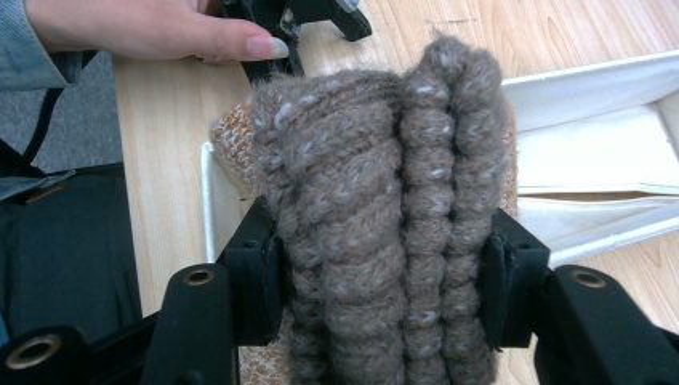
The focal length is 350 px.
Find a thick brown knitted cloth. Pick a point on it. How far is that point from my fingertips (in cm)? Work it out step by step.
Where the fingertips would meet: at (366, 212), depth: about 11.2 cm
Thick brown knitted cloth: at (380, 156), depth: about 7.2 cm
Ahead = object depth - fingertip depth = 7.2 - 11.2 = -4.0 cm
Right of the fingertips: about 0.0 cm
Down from the fingertips: about -1.4 cm
Straight-line distance = sqrt(ahead^2 + right^2 + down^2) = sqrt((-4.0)^2 + 0.0^2 + (-1.4)^2) = 4.2 cm
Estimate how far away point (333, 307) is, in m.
0.07
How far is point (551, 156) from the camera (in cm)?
29.9
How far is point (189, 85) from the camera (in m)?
0.29
